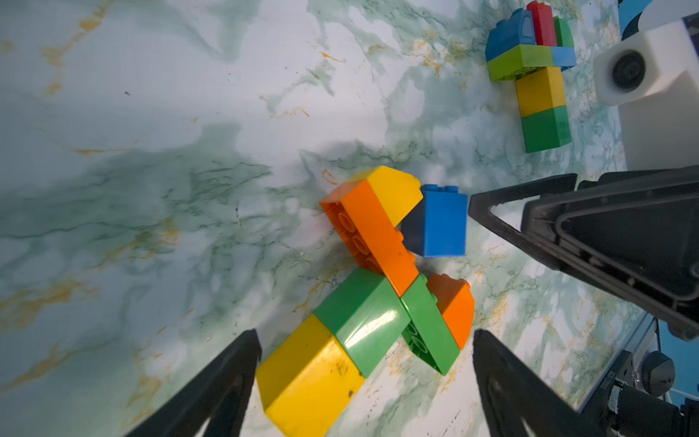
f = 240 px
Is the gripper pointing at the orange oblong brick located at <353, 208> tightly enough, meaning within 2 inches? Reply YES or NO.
YES
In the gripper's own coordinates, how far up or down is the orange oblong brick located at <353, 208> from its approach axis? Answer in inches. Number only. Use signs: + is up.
1.1
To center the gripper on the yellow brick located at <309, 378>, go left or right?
left
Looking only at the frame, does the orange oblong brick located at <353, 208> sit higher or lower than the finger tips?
higher
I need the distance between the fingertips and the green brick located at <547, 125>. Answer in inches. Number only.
11.2
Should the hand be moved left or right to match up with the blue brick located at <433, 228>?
right
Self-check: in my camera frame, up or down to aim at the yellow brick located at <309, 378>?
down
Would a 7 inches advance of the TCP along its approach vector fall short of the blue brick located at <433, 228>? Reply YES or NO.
NO
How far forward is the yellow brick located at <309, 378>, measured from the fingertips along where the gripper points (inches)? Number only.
0.3
